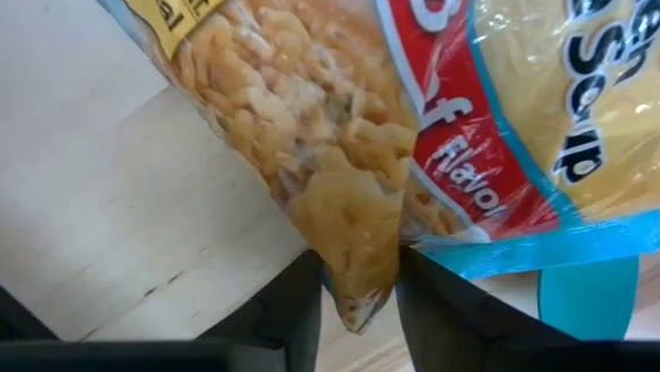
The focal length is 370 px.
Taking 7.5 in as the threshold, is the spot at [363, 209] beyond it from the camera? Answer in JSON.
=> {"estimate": false}
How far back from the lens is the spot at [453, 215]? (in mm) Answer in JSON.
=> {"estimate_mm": 84}
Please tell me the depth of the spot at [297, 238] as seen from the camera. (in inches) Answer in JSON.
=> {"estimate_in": 4}
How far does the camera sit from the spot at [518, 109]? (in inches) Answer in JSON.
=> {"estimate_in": 3}
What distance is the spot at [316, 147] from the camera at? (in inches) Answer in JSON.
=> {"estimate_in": 3}
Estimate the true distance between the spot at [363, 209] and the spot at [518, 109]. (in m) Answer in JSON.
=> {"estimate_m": 0.04}
